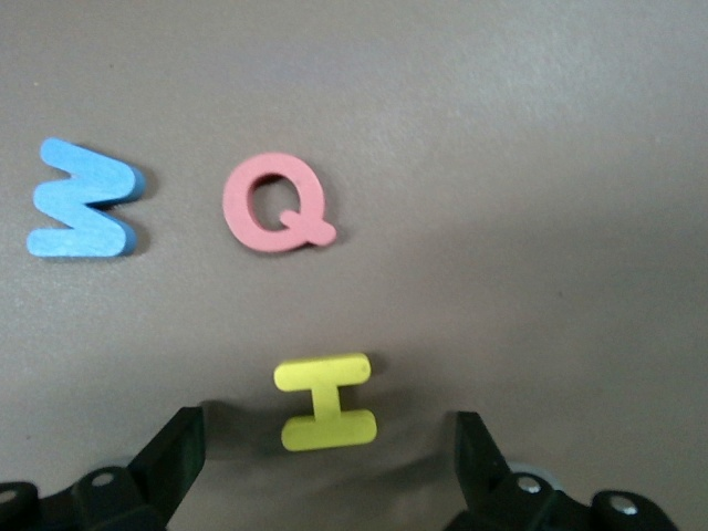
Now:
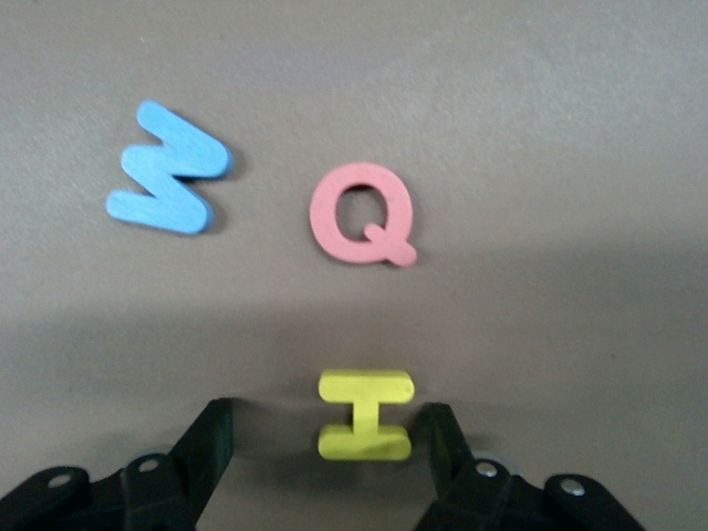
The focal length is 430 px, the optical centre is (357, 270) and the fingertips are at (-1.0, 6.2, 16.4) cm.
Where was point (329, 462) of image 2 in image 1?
[297, 454]
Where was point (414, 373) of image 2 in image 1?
[368, 352]
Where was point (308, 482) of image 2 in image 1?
[288, 477]
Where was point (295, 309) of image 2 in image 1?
[233, 309]
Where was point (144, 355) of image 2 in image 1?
[97, 388]
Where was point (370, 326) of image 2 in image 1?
[310, 313]
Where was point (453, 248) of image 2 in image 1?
[372, 220]
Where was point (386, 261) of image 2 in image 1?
[309, 244]
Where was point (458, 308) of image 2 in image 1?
[392, 278]
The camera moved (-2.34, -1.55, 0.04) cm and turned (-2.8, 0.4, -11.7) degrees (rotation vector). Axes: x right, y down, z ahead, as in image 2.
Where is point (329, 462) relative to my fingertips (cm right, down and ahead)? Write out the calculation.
Match in image 1: (297, 454)
Lens distortion: small
Without the rotation = (297, 454) rotated by (2.8, -0.4, 11.7) degrees = (262, 414)
Parallax in x = 262 − 329 = -67 px
Pixels from centre = 262 − 357 = -95 px
Depth = (focal length × move right − pixels from centre × move ahead) ÷ parallax = (430 × (-2.34) − (-95) × 0.04) ÷ (-67) = (-1006.2 − (-3.8)) ÷ (-67) = -1002.4 ÷ (-67) = 15.0 cm
Right of the camera = (x − centre x) × depth ÷ focal length = (329 − 357) × 15.0 ÷ 430 = -1.0 cm
Down from the camera = (y − centre y) × depth ÷ focal length = (462 − 270) × 15.0 ÷ 430 = 6.7 cm
From the fingertips = (right, down, depth) − fingertips = (-1.0, 6.7, 15.0) − (-1.0, 6.2, 16.4) = (0.0, 0.5, -1.4) cm
Between the fingers? yes
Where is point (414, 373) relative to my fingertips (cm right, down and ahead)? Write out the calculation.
Match in image 1: (368, 352)
Lens distortion: small
Without the rotation = (368, 352) rotated by (2.8, -0.4, 11.7) degrees = (350, 331)
Parallax in x = 350 − 414 = -64 px
Pixels from centre = 350 − 357 = -7 px
Depth = (focal length × move right − pixels from centre × move ahead) ÷ parallax = (430 × (-2.34) − (-7) × 0.04) ÷ (-64) = (-1006.2 − (-0.28)) ÷ (-64) = -1005.92 ÷ (-64) = 15.7 cm
Right of the camera = (x − centre x) × depth ÷ focal length = (414 − 357) × 15.7 ÷ 430 = 2.1 cm
Down from the camera = (y − centre y) × depth ÷ focal length = (373 − 270) × 15.7 ÷ 430 = 3.8 cm
From the fingertips = (right, down, depth) − fingertips = (2.1, 3.8, 15.7) − (-1.0, 6.2, 16.4) = (3.1, -2.4, -0.7) cm
Between the fingers? no
